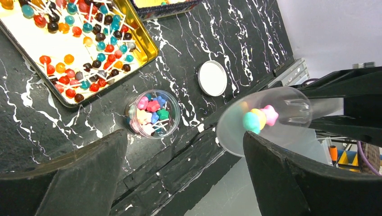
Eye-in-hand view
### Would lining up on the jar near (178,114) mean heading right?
no

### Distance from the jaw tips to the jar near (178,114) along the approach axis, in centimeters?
13.5

